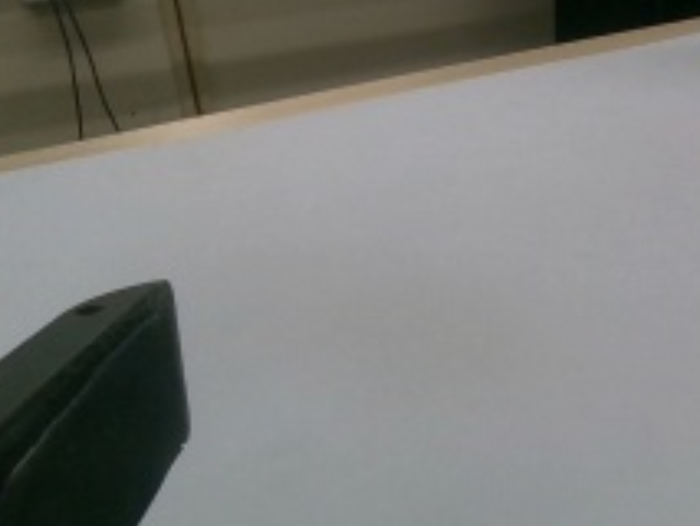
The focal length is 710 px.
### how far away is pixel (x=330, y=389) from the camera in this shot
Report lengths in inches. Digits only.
8.9

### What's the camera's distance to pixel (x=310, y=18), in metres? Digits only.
1.564

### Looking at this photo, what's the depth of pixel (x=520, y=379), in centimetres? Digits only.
22.0

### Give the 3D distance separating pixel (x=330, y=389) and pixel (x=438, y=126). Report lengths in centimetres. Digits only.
23.3

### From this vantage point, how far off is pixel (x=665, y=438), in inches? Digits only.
7.6

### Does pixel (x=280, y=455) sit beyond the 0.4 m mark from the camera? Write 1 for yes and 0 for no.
0

